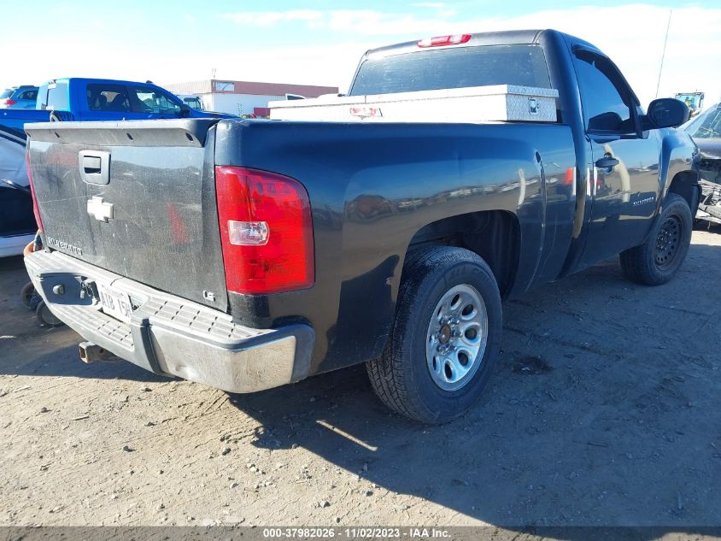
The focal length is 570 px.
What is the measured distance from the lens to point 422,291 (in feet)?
9.02

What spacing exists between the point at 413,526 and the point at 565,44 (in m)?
3.21

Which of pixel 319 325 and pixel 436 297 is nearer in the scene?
pixel 319 325

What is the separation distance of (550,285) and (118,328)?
4.11m

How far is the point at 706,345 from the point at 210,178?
371cm

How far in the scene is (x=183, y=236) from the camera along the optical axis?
2.40 meters

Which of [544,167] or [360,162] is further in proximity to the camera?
[544,167]

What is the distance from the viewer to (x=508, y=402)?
331cm

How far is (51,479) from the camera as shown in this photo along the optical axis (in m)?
2.68

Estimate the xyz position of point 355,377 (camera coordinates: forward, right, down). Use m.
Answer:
(3.65, -0.03, 0.68)

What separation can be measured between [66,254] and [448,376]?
7.60 feet

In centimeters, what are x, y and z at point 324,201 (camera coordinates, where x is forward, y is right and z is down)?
(226, -14, -27)

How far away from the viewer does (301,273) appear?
2.25 m

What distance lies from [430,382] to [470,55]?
8.22 ft

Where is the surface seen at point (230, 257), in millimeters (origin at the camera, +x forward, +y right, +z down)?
(2207, -504, -49)

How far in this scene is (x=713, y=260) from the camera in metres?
6.54

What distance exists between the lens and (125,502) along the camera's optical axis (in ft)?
8.24

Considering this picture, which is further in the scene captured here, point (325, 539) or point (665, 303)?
point (665, 303)

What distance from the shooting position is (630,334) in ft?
14.1

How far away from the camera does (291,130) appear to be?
2199mm

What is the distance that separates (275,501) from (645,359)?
2704mm

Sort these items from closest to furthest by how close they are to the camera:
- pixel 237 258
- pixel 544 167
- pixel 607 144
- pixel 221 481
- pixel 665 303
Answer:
pixel 237 258
pixel 221 481
pixel 544 167
pixel 607 144
pixel 665 303

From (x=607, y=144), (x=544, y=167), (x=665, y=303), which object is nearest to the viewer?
(x=544, y=167)
